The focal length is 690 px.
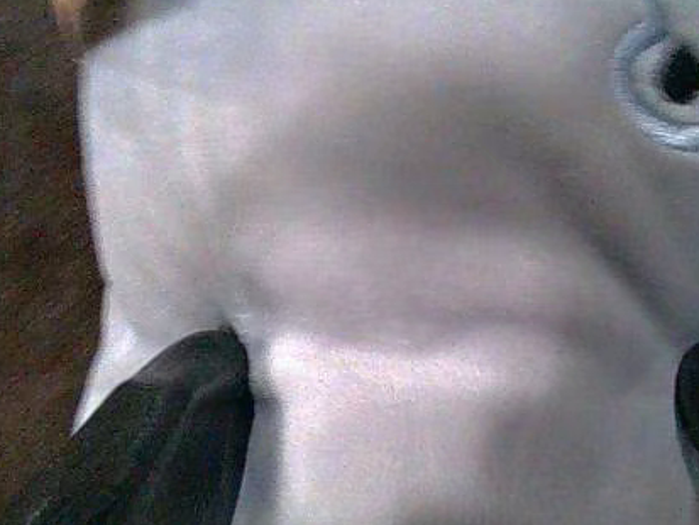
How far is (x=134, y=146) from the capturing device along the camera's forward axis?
99 millimetres

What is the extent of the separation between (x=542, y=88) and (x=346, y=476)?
0.171 feet

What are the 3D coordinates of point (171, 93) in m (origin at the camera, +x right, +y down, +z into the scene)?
(-0.022, -0.021, 0.092)

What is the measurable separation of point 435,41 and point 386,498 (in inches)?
2.13

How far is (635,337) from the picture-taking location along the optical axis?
90mm

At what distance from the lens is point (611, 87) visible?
0.078 meters

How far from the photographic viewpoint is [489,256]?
0.277 feet

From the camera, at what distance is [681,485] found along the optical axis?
0.298 ft

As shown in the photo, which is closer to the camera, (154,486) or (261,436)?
(154,486)

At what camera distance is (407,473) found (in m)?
0.084

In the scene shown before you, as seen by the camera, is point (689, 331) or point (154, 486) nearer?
point (154, 486)

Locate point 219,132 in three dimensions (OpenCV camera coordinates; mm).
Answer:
(-16, -16, 89)

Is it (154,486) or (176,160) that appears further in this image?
(176,160)

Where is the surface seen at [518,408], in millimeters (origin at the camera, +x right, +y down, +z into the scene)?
(21, 18, 85)

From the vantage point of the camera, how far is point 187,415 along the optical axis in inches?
3.02

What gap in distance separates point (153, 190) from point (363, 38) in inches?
1.48

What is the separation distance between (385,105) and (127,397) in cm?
4.3

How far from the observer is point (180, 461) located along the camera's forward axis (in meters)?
0.074

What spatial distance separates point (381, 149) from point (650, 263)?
0.039 meters

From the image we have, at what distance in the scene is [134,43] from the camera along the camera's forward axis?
9.4 centimetres
